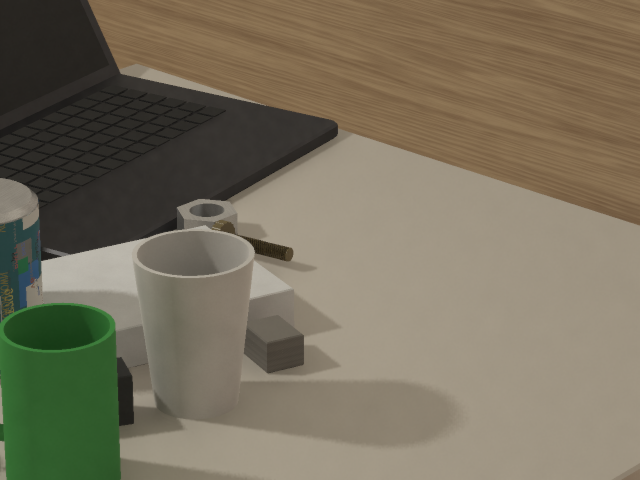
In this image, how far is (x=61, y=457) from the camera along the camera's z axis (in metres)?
1.398

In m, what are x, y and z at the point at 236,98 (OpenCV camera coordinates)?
(-0.068, -0.115, 2.029)

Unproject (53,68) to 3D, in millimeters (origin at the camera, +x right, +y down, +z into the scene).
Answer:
(-212, -137, 1991)

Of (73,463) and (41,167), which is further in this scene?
(41,167)

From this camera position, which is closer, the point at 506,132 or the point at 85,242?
the point at 85,242

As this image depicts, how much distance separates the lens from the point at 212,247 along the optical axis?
1525 mm

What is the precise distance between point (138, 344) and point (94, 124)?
404 millimetres

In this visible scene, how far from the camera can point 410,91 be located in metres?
4.164

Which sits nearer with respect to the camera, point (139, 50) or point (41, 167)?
point (41, 167)

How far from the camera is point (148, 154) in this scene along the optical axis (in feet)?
6.170

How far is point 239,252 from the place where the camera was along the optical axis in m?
1.513

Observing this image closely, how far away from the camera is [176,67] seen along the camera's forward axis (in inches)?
168.32

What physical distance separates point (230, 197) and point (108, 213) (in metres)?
0.103

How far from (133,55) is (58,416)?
2980 millimetres

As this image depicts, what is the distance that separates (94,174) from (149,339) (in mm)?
366

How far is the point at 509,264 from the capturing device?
5.648 ft

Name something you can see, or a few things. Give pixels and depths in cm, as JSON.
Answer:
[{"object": "cup", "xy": [194, 318], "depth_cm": 147.3}, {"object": "block", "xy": [274, 344], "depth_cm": 155.9}]

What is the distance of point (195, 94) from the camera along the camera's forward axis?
2.003 meters
